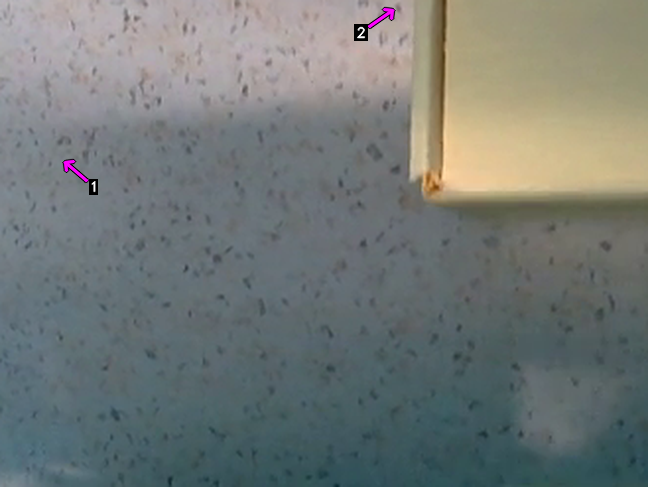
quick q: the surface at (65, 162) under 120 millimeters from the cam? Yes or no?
no
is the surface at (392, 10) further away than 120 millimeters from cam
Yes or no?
yes
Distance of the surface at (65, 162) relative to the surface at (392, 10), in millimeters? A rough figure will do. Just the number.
120
